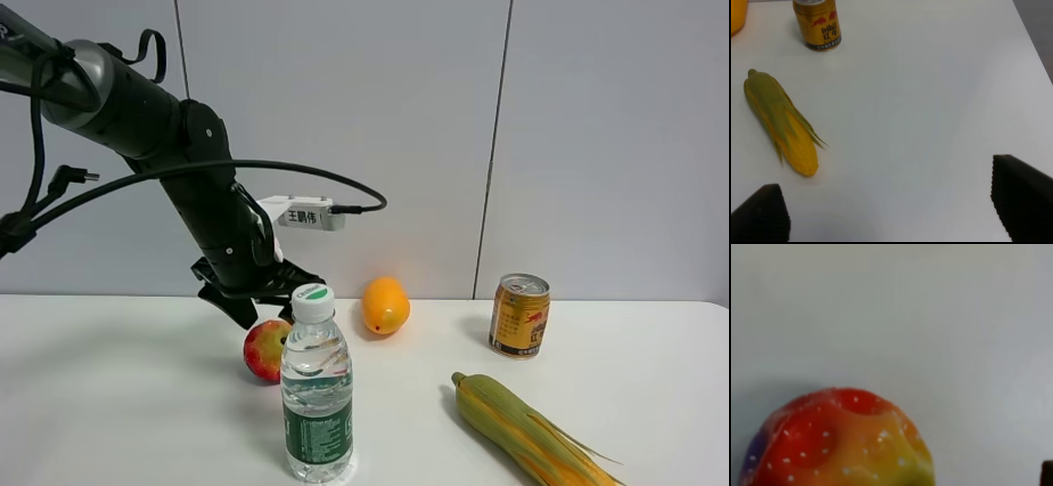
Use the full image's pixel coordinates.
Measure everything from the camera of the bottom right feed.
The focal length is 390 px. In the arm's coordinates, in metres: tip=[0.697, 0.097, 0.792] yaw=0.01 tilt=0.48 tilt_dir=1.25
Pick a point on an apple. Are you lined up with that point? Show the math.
Apple: at (839, 468)
Spot straight below the gripper: (882, 485)
Gap right in the image ≈ -0.015 m
Gap up in the image ≈ 0.009 m
Image right, in the arm's axes = (cos(yaw), sin(yaw)) = (cos(0.01), sin(0.01)) = (1.000, 0.010)
Image up, in the arm's axes = (-sin(yaw), cos(yaw)) = (-0.010, 1.000)
Move = gap right * image right + gap up * image up = -0.015 * (1.000, 0.010) + 0.009 * (-0.010, 1.000) = (-0.015, 0.009) m
Target = tip + move = (0.697, 0.097) + (-0.015, 0.009) = (0.682, 0.106) m
Distance to move = sqrt((-0.015)^2 + 0.009^2) = 0.017 m
Lined up (within 0.02 m)? 0.017 < 0.02, so yes
